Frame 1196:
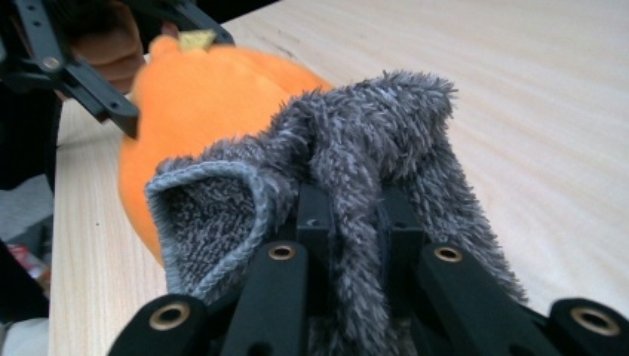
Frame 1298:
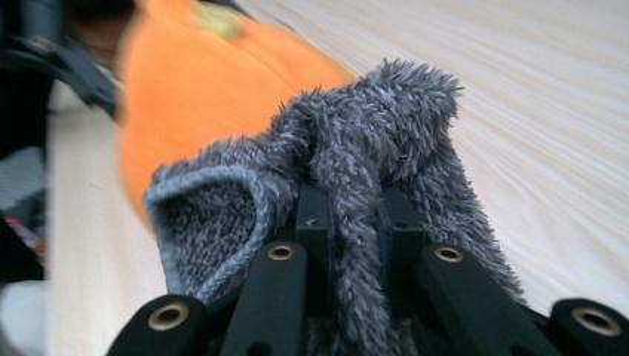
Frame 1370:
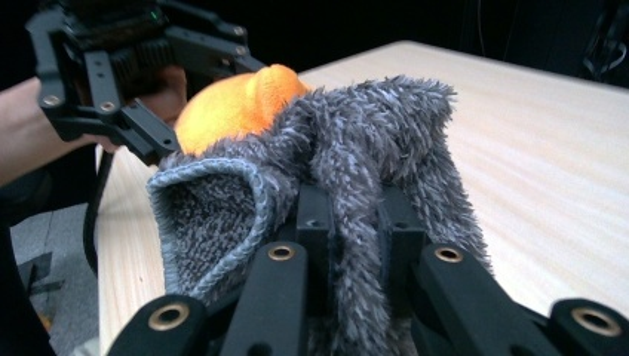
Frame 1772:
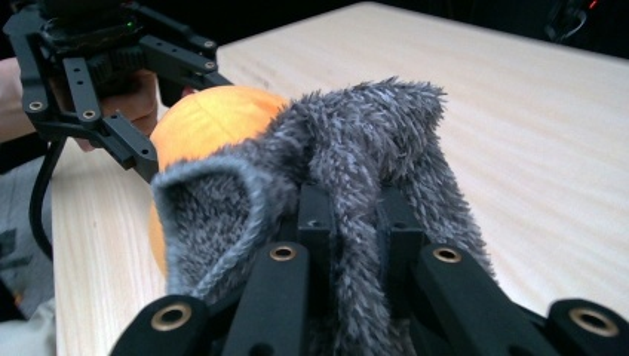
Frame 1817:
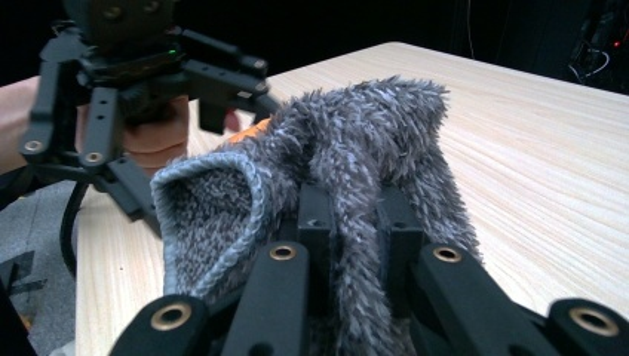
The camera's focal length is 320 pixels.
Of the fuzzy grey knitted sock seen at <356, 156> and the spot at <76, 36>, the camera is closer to the fuzzy grey knitted sock seen at <356, 156>.
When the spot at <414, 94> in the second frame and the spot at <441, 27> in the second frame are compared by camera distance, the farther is the spot at <441, 27> in the second frame.
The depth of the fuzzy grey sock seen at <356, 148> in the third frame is 9 cm.
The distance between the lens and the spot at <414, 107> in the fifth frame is 9 cm.
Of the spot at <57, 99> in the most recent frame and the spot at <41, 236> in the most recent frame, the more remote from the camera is the spot at <41, 236> in the most recent frame.
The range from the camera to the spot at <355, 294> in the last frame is 7 cm.
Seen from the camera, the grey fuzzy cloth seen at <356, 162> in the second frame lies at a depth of 9 cm.
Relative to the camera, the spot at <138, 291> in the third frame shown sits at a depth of 25 cm.
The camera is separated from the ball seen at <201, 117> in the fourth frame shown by 14 cm.
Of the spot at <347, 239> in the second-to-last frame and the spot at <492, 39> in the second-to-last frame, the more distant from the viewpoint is the spot at <492, 39> in the second-to-last frame.
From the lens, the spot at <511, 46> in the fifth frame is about 140 cm away.
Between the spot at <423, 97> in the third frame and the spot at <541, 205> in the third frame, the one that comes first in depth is the spot at <423, 97> in the third frame.
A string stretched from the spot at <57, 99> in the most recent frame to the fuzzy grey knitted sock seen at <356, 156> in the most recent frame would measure 15 cm.
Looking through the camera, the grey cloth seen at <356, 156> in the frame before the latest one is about 9 cm away.
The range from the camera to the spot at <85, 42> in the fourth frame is 18 cm.
